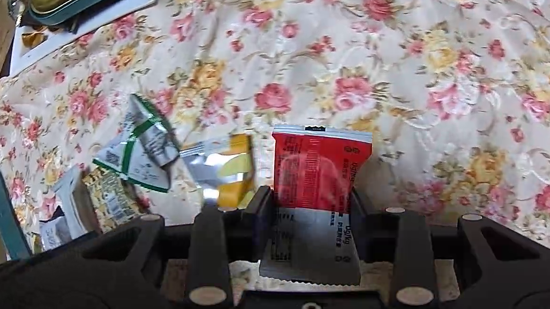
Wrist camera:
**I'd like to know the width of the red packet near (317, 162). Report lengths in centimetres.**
Width-wise, the red packet near (317, 162) comes in at 3.3 centimetres.

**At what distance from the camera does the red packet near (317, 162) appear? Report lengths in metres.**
The distance between the lens and the red packet near (317, 162) is 0.138 metres.

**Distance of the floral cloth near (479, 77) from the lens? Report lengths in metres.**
The camera is separated from the floral cloth near (479, 77) by 0.229 metres.

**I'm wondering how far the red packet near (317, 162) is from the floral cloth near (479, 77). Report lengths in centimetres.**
From the floral cloth near (479, 77) to the red packet near (317, 162) it is 15.3 centimetres.

